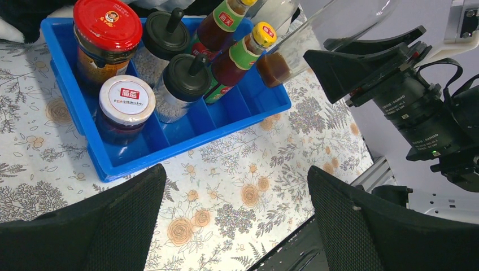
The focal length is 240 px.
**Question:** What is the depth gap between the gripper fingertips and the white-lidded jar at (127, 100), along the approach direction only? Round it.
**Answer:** 13 centimetres

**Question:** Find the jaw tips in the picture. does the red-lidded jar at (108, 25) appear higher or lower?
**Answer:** Higher

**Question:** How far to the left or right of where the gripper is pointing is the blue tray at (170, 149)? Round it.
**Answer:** 9 centimetres to the left

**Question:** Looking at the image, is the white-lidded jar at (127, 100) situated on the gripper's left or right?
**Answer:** Left

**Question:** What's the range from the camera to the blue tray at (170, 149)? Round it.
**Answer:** 31 centimetres

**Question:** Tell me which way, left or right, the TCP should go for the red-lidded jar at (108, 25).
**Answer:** Left

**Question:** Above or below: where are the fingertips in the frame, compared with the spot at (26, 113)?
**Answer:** Below

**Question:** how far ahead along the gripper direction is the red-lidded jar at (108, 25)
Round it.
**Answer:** 17 centimetres

